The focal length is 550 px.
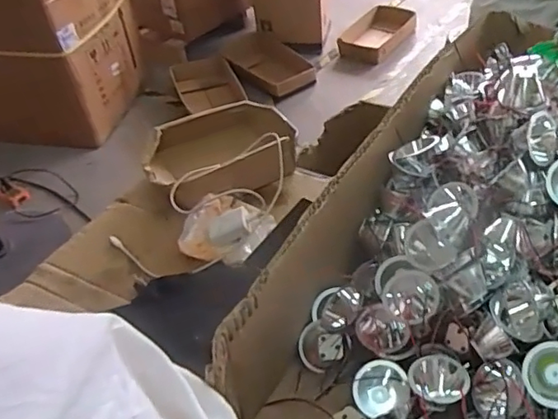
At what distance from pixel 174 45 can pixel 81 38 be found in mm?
460

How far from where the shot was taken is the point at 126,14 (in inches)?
69.34

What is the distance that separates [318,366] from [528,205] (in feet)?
0.710

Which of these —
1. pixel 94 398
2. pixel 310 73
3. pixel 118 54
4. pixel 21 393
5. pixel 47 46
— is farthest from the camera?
pixel 310 73

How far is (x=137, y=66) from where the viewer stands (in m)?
1.853

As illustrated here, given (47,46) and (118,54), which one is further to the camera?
(118,54)

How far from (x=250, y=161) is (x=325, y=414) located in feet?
1.761

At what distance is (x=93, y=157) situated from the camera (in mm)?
1701

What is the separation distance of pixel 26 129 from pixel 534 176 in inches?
59.41

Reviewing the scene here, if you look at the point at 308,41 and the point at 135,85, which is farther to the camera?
the point at 308,41

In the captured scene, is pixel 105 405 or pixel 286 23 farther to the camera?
pixel 286 23

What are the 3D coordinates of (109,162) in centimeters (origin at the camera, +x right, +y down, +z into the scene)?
(-48.1, -13.8, 170.8)

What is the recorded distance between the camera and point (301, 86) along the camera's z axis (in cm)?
197.2

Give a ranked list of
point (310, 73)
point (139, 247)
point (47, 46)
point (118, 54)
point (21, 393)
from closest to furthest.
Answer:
point (21, 393) < point (139, 247) < point (47, 46) < point (118, 54) < point (310, 73)

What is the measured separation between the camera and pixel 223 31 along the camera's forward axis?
2138mm

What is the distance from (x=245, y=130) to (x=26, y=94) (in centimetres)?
81.1

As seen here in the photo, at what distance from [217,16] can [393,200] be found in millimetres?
1706

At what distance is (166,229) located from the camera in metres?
0.880

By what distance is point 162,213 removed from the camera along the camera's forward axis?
0.903 meters

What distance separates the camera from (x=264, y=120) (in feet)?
3.380

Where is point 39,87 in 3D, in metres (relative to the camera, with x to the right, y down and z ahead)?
(-0.610, -0.318, 1.563)

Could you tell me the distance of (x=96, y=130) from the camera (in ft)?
5.486

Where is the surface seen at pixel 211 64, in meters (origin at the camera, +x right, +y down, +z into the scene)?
(-0.222, -0.499, 1.963)
